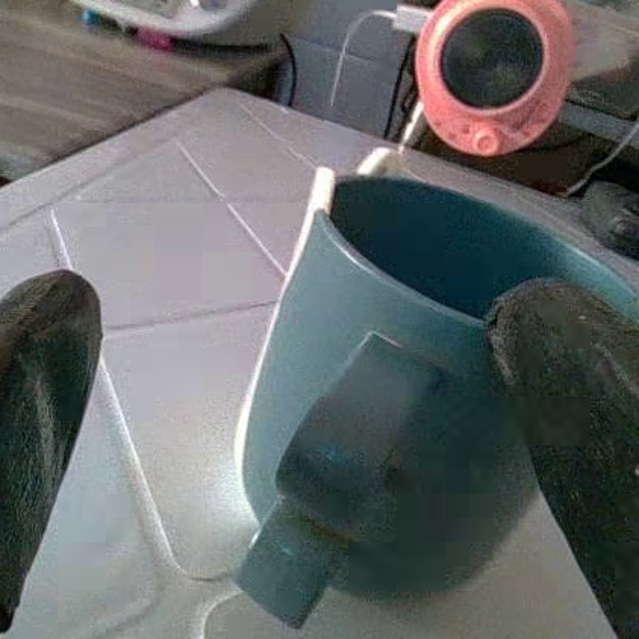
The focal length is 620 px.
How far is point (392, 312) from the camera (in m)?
0.117
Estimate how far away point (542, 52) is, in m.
0.494
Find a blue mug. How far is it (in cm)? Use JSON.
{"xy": [361, 465], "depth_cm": 10.0}
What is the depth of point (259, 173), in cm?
41.9
